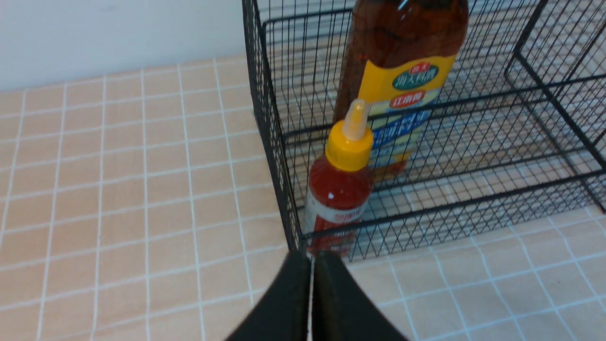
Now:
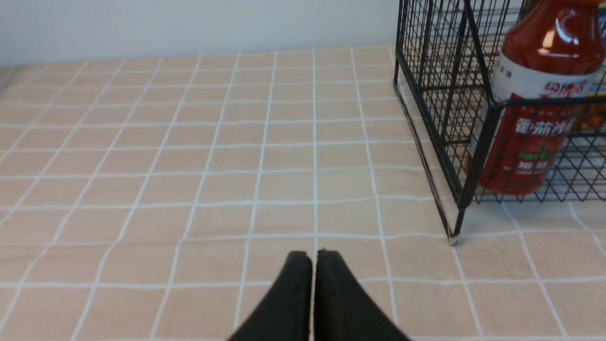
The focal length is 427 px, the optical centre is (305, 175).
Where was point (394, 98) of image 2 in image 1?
[256, 131]
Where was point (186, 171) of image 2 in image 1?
[80, 250]
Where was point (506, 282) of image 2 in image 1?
hidden
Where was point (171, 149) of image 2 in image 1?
[60, 224]
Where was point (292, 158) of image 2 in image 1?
[173, 219]
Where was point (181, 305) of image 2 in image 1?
out of view
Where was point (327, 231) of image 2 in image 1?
[209, 297]
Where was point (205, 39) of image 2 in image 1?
[64, 67]
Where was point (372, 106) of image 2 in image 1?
[239, 144]
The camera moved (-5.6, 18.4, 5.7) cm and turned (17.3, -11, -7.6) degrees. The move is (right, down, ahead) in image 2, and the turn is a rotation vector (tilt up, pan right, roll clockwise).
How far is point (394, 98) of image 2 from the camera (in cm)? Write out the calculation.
In image 1: (256, 131)
Lens distortion: small
Without the rotation = (256, 131) rotated by (-17.3, 11, 7.6) degrees = (336, 261)
Disparity in y = 261 - 98 = 163 px
Pixels from centre = 261 - 175 = 86 px
Depth = (focal length × move down - pixels from centre × move ahead) / disparity = (427 × 18.4 - 86 × 5.7) / 163 = (7856.8 - 490.2) / 163 = 7366.6 / 163 = 45.2 cm
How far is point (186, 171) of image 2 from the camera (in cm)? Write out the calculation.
In image 1: (80, 250)
Lens distortion: small
Without the rotation = (80, 250) rotated by (-17.3, 11, 7.6) degrees = (145, 355)
Disparity in y = 355 - 171 = 184 px
Pixels from centre = 355 - 175 = 180 px
Depth = (focal length × move down - pixels from centre × move ahead) / disparity = (427 × 18.4 - 180 × 5.7) / 184 = (7856.8 - 1026) / 184 = 6830.8 / 184 = 37.1 cm
